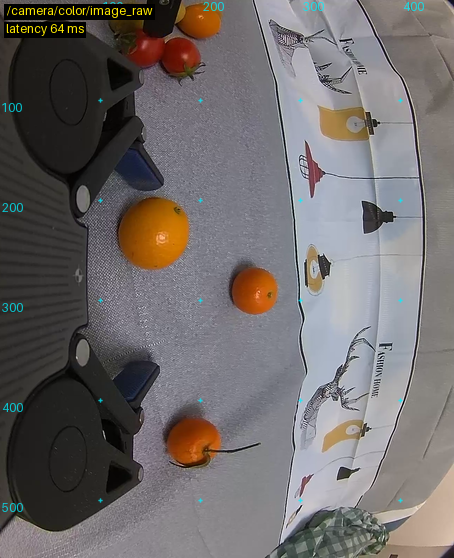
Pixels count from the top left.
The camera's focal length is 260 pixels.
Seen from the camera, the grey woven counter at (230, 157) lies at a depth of 20.3 cm.
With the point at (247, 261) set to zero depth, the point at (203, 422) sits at -5.8 cm.
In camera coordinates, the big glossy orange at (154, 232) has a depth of 12.2 cm.
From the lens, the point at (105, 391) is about 6.6 cm away.
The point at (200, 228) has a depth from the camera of 18.1 cm.
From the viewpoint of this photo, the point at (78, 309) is 5.6 cm away.
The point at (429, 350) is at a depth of 37.8 cm.
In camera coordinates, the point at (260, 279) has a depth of 20.5 cm.
